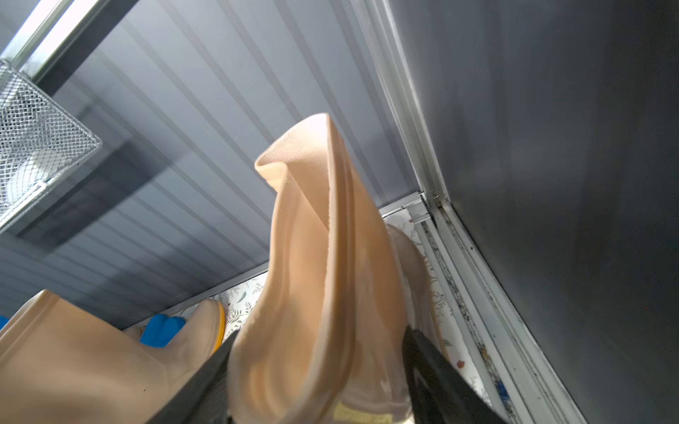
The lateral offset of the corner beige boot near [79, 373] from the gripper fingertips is 316 millimetres to the left.
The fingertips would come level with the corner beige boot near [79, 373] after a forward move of 116 millimetres.
